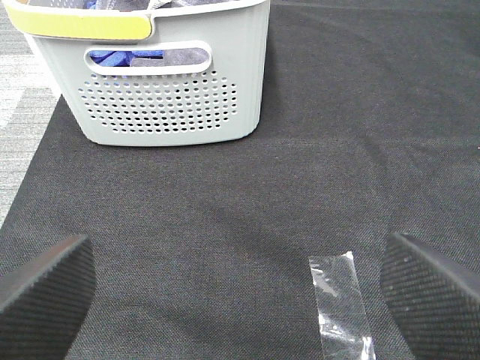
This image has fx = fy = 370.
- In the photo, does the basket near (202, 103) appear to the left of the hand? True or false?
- true
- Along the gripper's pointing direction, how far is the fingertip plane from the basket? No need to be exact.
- 31 cm along the approach axis.
